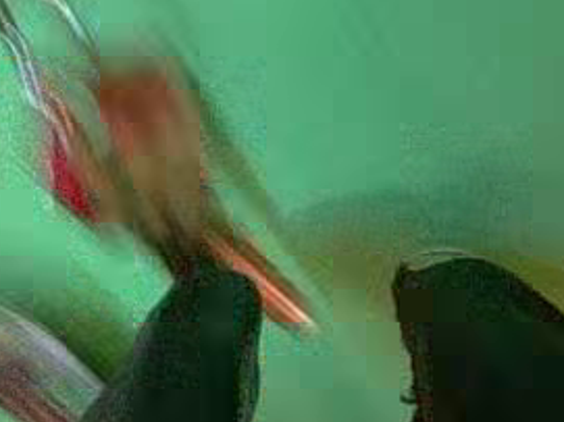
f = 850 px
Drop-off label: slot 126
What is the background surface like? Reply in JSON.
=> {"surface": "plain green"}
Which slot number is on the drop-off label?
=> Slot 126
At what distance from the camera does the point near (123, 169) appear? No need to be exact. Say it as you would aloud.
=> ten centimetres
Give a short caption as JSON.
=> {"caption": "Dark gripper fingers near a blurred reddish-brown object against green"}
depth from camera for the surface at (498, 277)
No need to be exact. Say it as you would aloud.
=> nine centimetres
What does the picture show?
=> A blurry close-up of two dark gripper fingers in front of a green surface, with a reddish-brown object and some shiny metallic-looking shapes on the left.
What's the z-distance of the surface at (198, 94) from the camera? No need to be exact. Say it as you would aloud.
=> nine centimetres
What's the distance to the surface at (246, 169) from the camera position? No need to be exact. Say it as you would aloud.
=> ten centimetres
